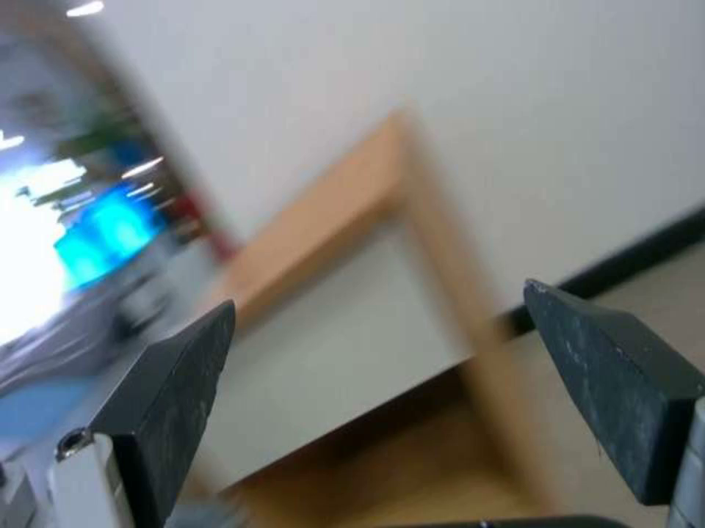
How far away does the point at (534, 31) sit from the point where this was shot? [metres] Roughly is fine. 0.60
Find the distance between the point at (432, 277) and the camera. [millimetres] 372
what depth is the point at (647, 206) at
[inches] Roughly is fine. 27
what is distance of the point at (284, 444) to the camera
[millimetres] 493
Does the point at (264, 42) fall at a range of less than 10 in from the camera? no
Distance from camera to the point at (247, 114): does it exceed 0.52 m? yes
